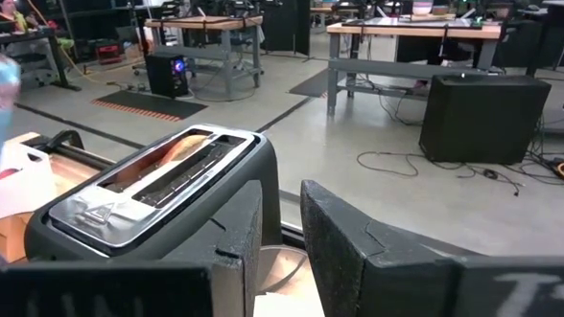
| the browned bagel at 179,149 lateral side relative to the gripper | left |
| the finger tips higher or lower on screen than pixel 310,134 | lower |
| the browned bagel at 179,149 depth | 13.1 inches |
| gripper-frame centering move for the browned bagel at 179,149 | 3.7 inches left, 2.7 inches down |
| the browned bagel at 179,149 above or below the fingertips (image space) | above |
